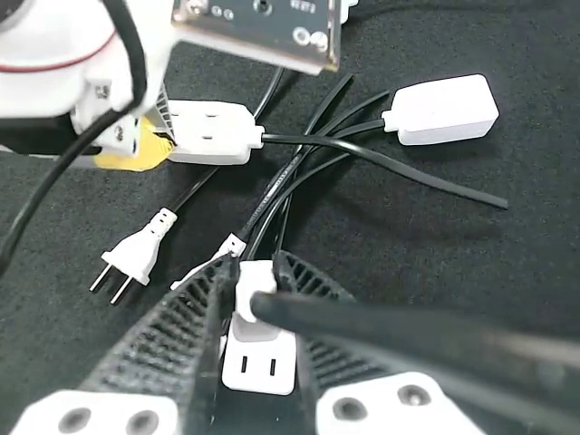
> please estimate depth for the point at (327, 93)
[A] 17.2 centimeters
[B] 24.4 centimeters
B
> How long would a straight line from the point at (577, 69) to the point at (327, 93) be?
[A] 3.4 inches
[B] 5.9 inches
B
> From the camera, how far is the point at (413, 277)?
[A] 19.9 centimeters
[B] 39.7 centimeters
A
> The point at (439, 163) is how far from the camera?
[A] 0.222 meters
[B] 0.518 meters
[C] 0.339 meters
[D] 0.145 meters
A
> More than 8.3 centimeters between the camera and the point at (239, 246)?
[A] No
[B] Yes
B
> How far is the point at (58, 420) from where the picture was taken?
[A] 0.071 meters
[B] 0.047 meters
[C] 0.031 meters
A
